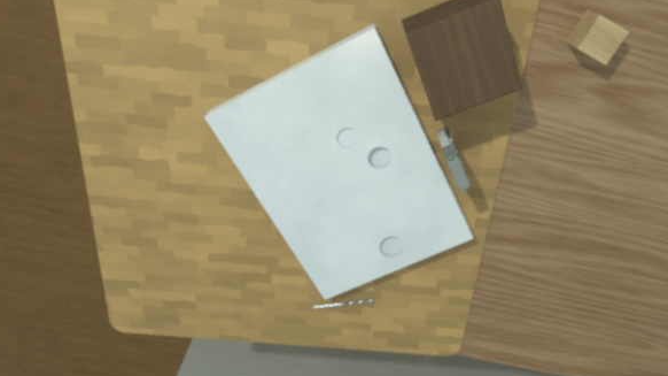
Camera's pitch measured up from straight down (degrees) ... 25°
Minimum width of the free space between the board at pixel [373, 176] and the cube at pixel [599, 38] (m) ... 0.12m
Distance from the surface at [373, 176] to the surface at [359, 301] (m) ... 0.14m
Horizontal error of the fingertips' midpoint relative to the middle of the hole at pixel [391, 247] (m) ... 0.16m
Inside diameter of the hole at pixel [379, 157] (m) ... 0.02m
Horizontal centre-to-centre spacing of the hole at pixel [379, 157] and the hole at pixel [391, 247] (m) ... 0.08m
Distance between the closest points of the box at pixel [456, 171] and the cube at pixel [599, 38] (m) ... 0.10m
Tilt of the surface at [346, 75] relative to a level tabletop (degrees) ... 0°
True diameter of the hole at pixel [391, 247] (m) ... 0.02m
